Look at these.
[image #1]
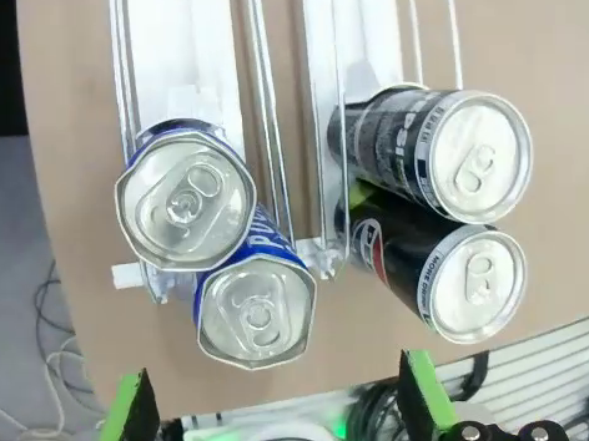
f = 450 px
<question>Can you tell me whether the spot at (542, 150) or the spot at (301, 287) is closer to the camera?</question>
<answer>The spot at (301, 287).</answer>
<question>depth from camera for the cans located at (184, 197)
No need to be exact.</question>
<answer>16 centimetres.</answer>
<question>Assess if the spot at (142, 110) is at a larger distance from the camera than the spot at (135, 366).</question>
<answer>No.</answer>
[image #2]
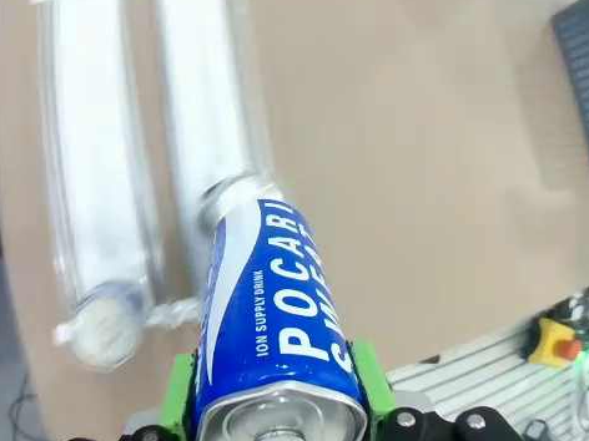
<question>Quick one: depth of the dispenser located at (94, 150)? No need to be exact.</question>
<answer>41 centimetres.</answer>
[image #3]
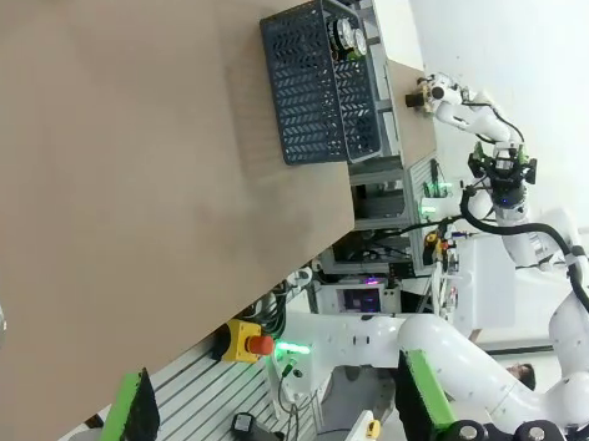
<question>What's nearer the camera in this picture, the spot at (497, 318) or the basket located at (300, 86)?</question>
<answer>The basket located at (300, 86).</answer>
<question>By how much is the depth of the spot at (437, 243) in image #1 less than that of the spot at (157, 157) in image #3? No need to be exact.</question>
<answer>33 centimetres.</answer>
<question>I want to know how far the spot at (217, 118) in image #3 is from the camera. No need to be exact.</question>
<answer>64 centimetres.</answer>
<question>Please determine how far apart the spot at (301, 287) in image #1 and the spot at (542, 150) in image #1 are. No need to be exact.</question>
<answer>29 centimetres.</answer>
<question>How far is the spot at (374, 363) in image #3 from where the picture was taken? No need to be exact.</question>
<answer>90 centimetres.</answer>
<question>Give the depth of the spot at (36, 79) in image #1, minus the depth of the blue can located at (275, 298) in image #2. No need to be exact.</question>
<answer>12 centimetres.</answer>
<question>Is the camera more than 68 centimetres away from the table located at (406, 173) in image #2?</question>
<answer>No.</answer>
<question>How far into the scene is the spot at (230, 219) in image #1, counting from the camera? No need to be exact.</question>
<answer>16 centimetres.</answer>
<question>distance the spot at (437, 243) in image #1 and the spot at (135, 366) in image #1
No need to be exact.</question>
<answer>25 centimetres.</answer>
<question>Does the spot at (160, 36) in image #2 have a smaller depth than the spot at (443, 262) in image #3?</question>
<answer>Yes.</answer>
